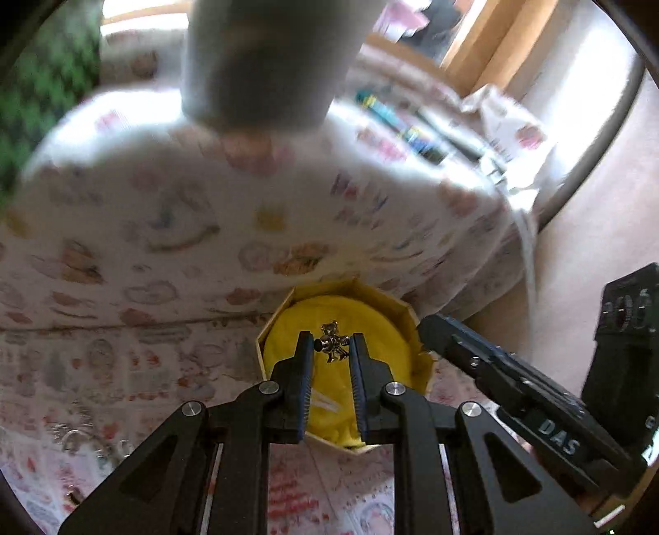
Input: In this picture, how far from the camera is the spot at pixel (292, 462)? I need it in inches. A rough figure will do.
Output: About 5 inches.
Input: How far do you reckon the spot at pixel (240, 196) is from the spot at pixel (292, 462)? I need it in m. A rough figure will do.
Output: Close to 0.16 meters.
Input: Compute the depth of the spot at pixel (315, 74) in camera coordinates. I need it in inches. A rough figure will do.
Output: The spot at pixel (315, 74) sits about 3 inches away.
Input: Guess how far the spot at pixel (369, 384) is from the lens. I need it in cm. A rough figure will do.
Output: Its depth is about 8 centimeters.
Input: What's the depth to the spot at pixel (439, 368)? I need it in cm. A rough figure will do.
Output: Maybe 23 centimeters.
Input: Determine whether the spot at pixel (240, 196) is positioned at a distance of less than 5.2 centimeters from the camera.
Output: No
